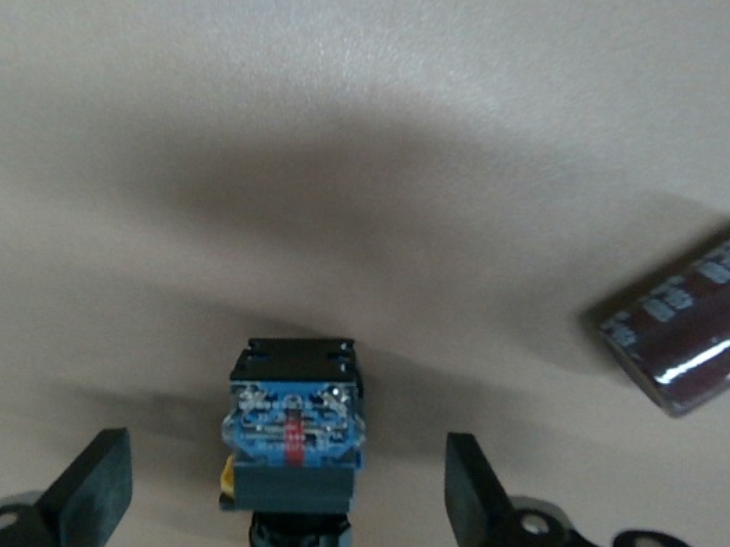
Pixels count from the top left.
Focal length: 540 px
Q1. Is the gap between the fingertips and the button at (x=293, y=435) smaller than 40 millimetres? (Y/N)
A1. Y

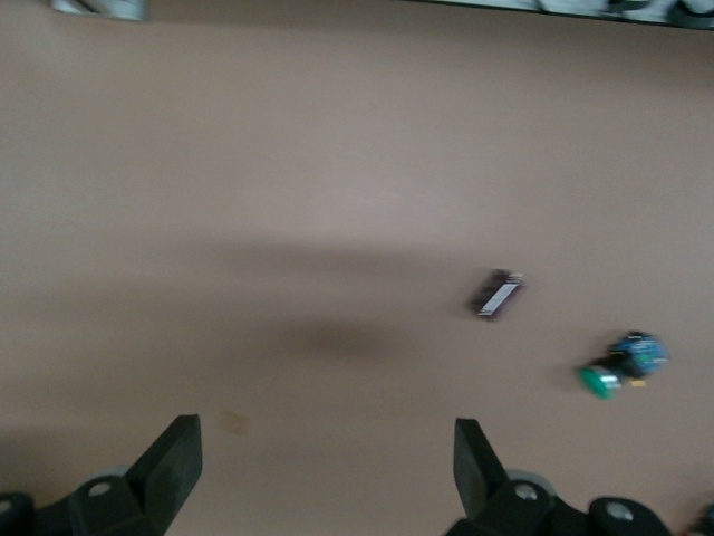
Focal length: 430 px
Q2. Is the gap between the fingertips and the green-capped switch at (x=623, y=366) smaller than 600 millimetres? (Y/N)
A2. Y

